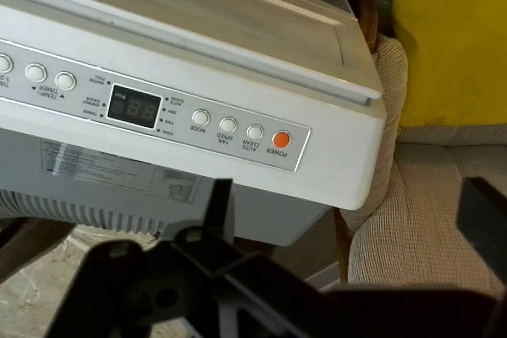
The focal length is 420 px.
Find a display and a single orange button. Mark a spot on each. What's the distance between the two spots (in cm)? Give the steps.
Display: at (134, 108), depth ~ 36.6 cm
Single orange button: at (281, 140), depth ~ 39.8 cm
Offset in the image plane ~ 13.2 cm
Depth offset = 39.8 - 36.6 = 3.2 cm
Distance = sqrt(offset in the image plane**2 + depth offset**2) = sqrt(13.2**2 + 3.2**2) = 13.6 cm
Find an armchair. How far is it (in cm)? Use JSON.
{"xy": [417, 215], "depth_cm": 79.5}
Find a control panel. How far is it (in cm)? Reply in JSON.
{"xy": [75, 104], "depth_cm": 35.7}
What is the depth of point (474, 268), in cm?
73.8
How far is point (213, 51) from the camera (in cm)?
37.3
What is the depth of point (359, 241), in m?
0.80
